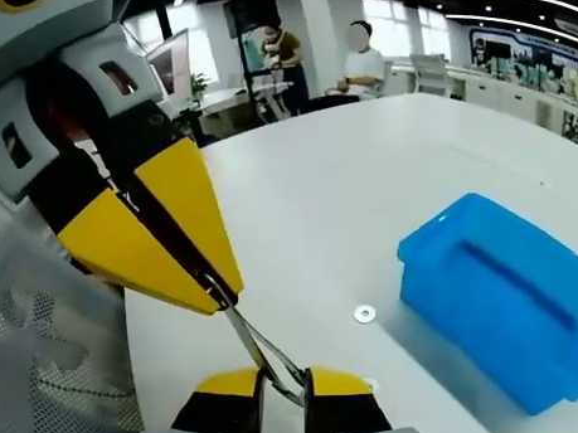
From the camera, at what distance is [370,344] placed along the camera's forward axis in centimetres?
16.7

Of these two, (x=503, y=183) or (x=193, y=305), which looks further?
(x=503, y=183)

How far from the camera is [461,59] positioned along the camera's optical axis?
4069mm

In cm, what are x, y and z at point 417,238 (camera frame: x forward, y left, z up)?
(17.5, -9.2, -1.5)

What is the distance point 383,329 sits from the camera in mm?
175

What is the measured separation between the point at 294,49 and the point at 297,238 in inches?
99.90

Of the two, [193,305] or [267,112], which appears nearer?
[193,305]

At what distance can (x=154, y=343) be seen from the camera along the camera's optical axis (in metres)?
0.193

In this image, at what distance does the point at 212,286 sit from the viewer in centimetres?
6.7

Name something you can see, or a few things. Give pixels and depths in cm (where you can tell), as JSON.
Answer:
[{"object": "blue container", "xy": [467, 334], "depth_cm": 13.0}, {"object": "tweezers", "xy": [260, 351]}]

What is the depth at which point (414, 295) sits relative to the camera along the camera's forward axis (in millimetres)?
170

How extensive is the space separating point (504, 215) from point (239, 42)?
188.2 cm

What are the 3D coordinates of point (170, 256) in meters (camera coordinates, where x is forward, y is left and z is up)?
(0.062, 0.030, -0.010)

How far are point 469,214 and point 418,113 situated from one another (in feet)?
1.890

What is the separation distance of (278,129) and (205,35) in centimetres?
370.9

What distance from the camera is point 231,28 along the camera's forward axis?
5.240 feet

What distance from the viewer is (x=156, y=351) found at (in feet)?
0.608
